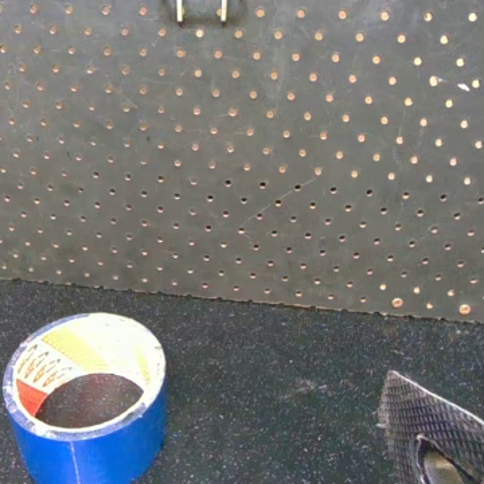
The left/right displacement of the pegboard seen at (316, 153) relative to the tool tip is 94 mm to the right.
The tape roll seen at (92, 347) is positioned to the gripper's left.
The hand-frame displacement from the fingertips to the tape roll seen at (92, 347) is 59 mm to the left, 120 mm down and 146 mm forward.
